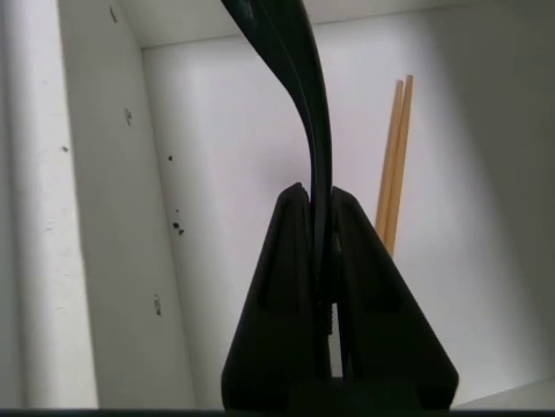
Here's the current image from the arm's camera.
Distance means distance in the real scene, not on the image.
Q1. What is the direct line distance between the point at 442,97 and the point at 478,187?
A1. approx. 65 mm

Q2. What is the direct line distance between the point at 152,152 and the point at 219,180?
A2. approx. 43 mm

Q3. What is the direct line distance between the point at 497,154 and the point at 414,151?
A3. approx. 56 mm

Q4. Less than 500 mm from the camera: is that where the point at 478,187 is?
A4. yep

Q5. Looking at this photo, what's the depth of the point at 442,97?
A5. approx. 250 mm

